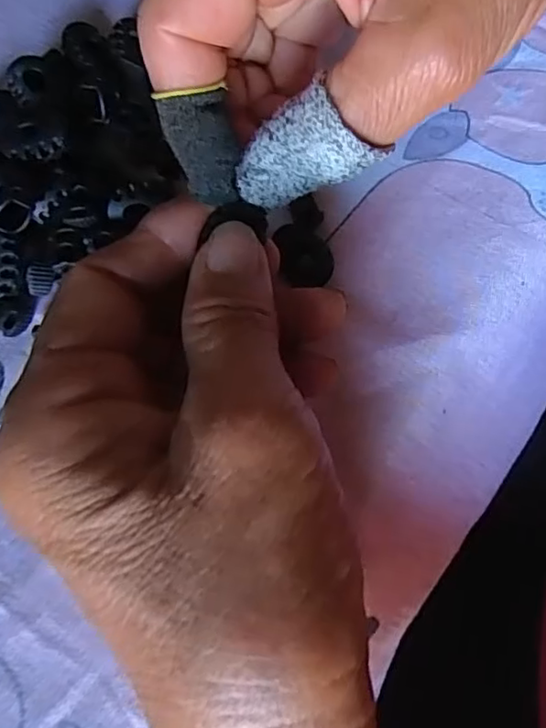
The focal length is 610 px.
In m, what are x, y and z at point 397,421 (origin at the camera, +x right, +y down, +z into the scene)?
(0.039, 0.017, 0.187)

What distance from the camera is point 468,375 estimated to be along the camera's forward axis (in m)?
0.192

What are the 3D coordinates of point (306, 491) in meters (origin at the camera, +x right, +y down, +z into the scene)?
(0.007, 0.023, 0.121)

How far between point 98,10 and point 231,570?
216 millimetres

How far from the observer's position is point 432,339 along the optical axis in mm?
190

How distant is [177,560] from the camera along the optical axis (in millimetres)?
118

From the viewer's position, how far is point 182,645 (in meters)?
0.113

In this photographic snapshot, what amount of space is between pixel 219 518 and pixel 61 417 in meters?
0.039

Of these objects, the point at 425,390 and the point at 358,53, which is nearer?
the point at 358,53

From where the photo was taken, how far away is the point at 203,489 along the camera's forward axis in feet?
0.394

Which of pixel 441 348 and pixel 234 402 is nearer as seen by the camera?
pixel 234 402

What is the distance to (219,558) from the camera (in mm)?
115

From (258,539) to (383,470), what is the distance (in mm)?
79

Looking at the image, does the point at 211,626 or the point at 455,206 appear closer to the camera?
the point at 211,626

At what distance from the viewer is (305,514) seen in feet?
0.392

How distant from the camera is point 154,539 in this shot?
121 mm

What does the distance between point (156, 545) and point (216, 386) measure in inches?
1.22

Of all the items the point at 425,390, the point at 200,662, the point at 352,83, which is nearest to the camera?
the point at 200,662

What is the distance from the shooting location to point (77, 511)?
12.5cm

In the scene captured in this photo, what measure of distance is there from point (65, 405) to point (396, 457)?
9.8 cm

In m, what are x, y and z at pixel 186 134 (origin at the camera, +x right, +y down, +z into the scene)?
(-0.021, -0.057, 0.147)

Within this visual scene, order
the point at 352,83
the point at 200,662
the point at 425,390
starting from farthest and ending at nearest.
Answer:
1. the point at 425,390
2. the point at 352,83
3. the point at 200,662
